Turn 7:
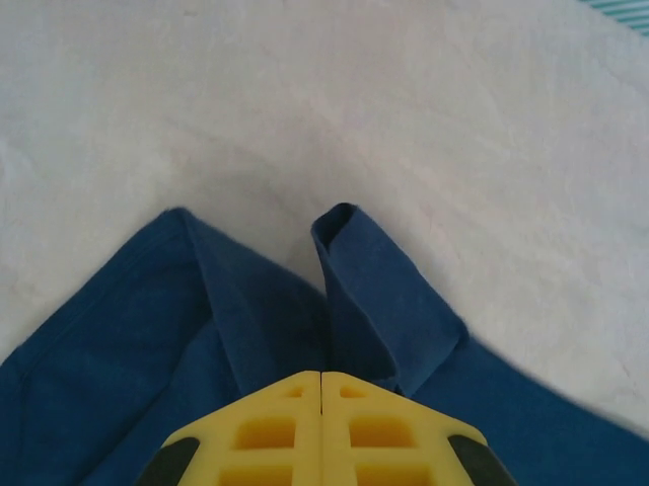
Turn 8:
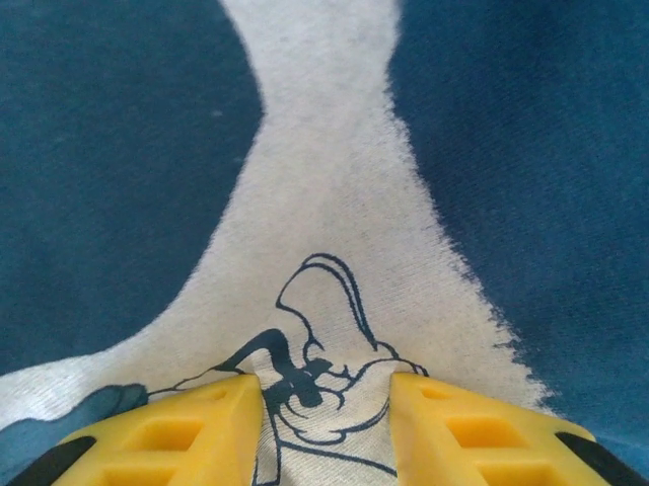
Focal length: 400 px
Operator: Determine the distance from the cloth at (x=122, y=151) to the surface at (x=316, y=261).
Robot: I get 0.044 metres.
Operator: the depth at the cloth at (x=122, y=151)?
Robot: Maybe 0.078 metres.
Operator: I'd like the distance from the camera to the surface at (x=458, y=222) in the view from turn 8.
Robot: The surface at (x=458, y=222) in the view from turn 8 sits about 0.083 metres away.
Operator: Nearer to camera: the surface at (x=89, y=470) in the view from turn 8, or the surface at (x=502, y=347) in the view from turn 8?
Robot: That would be the surface at (x=89, y=470) in the view from turn 8.
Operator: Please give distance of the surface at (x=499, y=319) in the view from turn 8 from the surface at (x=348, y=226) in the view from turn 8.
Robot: roughly 0.038 metres
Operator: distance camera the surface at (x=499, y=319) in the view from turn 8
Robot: 0.085 metres, roughly.
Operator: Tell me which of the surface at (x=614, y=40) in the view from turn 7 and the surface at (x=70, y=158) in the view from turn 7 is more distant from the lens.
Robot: The surface at (x=614, y=40) in the view from turn 7, I'd say.
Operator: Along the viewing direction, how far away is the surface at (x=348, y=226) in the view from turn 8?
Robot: About 0.083 metres from the camera.
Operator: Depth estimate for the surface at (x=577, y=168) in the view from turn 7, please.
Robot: It's 0.294 metres away.
